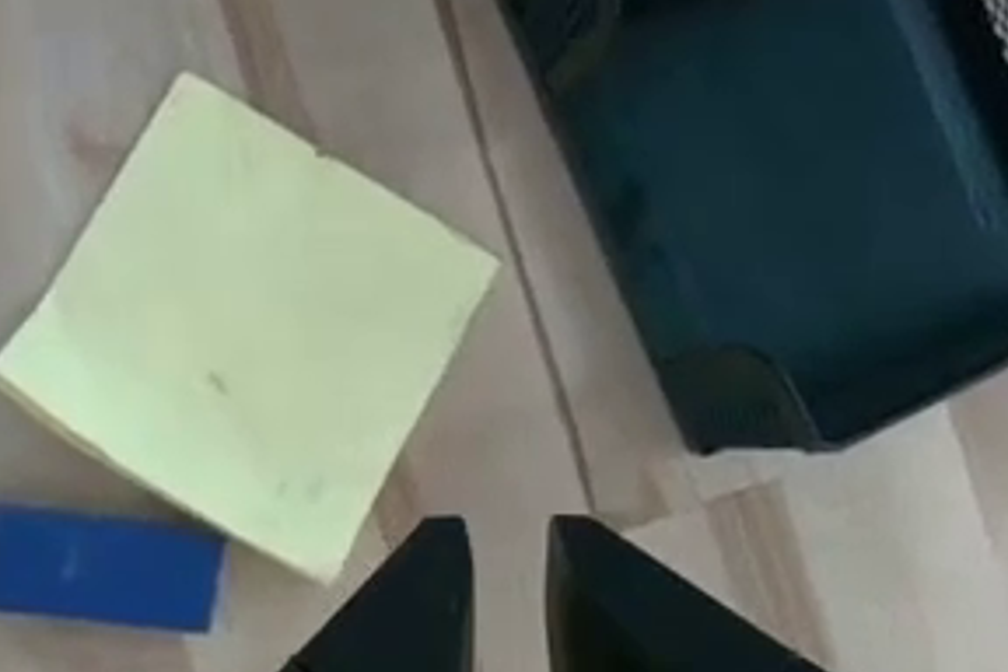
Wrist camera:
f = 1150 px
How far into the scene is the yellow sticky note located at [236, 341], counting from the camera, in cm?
about 22.8 centimeters

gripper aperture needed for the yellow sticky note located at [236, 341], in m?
about 0.075 meters

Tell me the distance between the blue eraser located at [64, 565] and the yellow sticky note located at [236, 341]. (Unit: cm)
about 5.4 centimeters

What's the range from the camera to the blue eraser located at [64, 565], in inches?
about 8.5 inches

